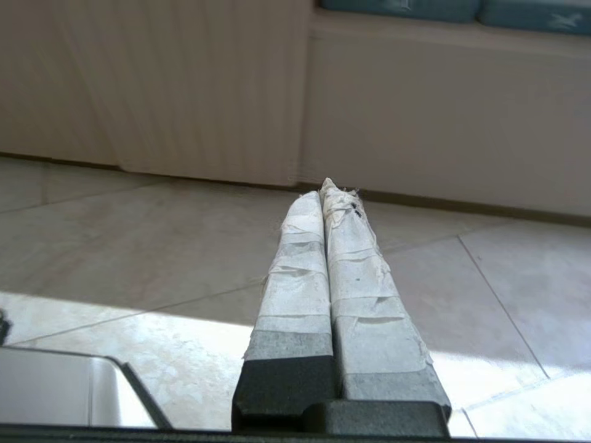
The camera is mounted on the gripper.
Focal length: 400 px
For this image, determine the depth of the point at x=278, y=78. Answer in cm. Answer: 70.6
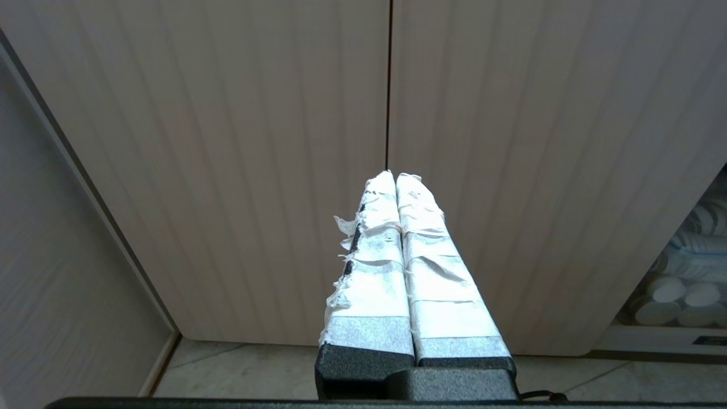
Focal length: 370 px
For this image, determine the depth of the point at x=263, y=255. Answer in cm. Answer: 60.7
